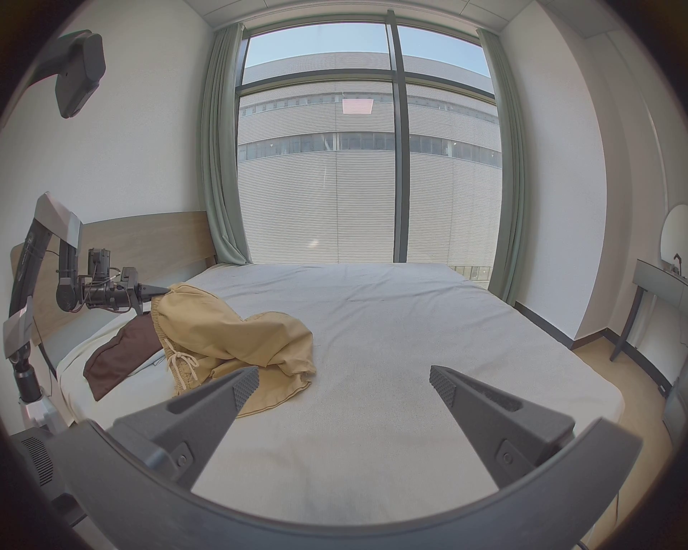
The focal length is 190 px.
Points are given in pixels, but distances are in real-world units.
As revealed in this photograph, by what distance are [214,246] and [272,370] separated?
1.48 meters

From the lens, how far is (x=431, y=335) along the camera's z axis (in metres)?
0.55

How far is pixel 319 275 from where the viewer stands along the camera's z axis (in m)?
1.17

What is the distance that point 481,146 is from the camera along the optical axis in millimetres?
1177

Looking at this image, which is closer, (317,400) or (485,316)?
(317,400)

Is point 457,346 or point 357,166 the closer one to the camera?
point 457,346

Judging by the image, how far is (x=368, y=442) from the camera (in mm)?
256

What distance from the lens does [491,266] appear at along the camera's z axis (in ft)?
4.83

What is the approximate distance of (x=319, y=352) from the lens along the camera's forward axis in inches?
19.44

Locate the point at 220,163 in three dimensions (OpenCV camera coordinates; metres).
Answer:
(-0.973, -0.888, 1.168)

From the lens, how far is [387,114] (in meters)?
1.23

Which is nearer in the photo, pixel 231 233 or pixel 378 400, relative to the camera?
pixel 378 400

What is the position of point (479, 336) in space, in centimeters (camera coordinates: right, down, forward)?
(44.9, 20.0, 51.4)

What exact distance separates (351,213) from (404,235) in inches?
18.10

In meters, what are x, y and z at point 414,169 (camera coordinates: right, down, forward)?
(0.551, -0.832, 1.280)

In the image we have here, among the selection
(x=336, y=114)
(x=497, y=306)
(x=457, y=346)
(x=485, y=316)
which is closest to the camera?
(x=457, y=346)

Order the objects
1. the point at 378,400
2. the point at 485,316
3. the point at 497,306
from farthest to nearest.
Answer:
the point at 497,306, the point at 485,316, the point at 378,400

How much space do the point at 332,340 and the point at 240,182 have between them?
156.4 centimetres

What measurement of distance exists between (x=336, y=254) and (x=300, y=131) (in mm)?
1099

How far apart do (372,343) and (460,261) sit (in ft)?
4.54

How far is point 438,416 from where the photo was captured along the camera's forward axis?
28.6 cm

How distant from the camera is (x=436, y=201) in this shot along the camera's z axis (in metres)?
1.35

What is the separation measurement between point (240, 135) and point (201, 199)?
0.65 metres
